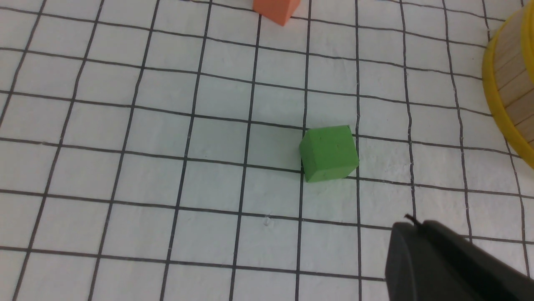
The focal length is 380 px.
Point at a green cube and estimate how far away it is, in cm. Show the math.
Position in the image: (328, 154)
Edge pixels: (301, 157), (356, 149)
Size in pixels = sqrt((356 - 301)**2 + (157 - 149)**2) = 56 px
Real size ~ 4.5 cm
Depth = focal length * real size / size in pixels = 380 * 4.5 / 56 = 30.5 cm
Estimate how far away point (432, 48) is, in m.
0.387
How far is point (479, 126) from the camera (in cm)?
35.9
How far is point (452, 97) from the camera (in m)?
0.367
